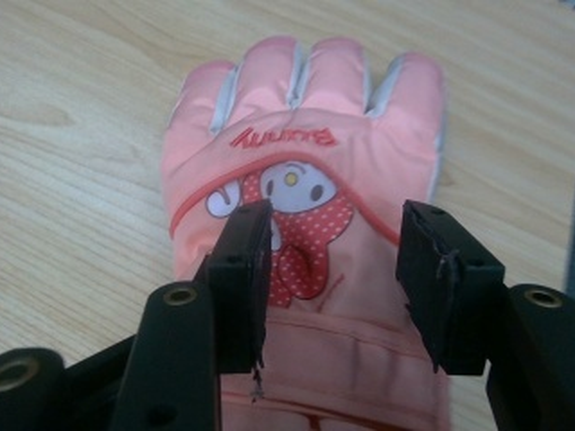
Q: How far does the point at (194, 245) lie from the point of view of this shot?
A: 0.122 meters.
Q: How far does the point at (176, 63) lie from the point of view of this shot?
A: 0.191 meters.
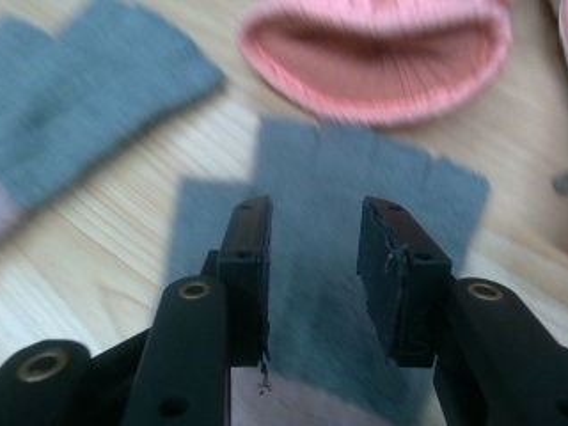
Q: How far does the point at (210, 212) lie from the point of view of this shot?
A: 0.156 meters.
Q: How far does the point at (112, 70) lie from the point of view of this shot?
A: 0.174 meters.
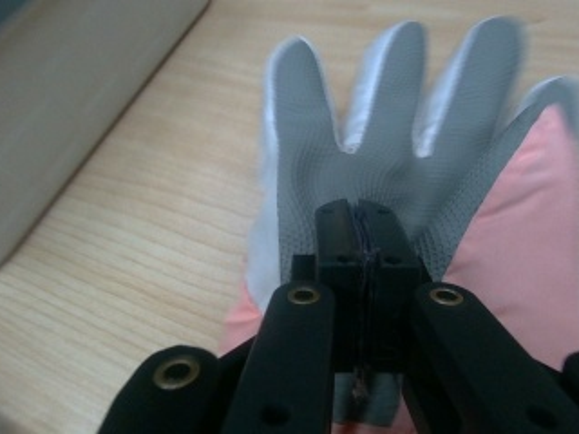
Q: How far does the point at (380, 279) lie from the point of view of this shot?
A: 0.076 meters.
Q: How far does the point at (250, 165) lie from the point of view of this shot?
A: 0.197 meters.
